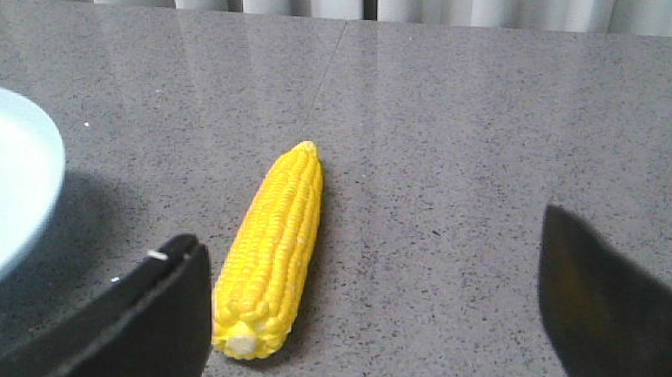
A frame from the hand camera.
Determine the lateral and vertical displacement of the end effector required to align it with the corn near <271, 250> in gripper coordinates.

left: 58 mm, down: 115 mm

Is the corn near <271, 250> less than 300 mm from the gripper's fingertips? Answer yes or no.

yes

